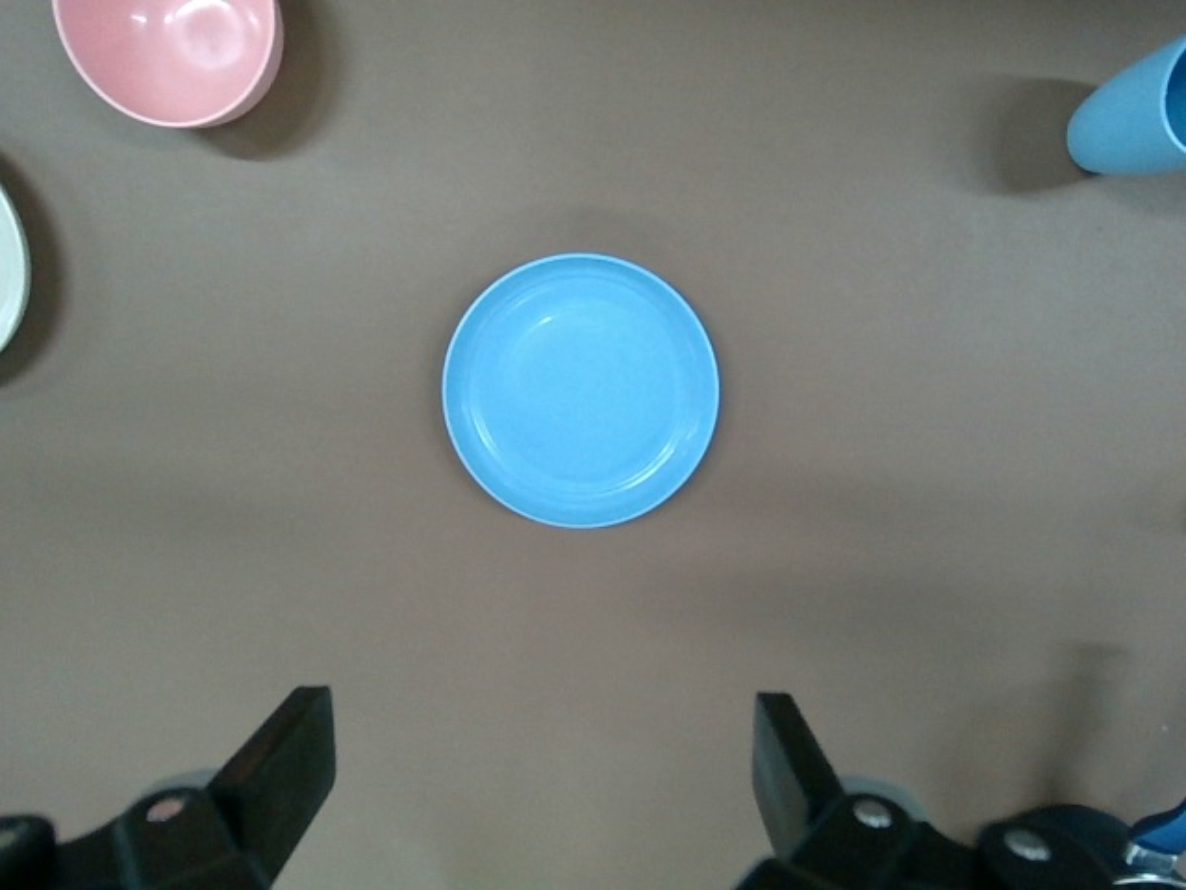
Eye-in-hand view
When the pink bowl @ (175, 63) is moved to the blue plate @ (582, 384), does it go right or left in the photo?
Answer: Right.
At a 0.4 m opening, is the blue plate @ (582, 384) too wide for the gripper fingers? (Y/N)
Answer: N.
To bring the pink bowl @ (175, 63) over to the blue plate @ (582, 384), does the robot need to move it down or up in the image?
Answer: Down.
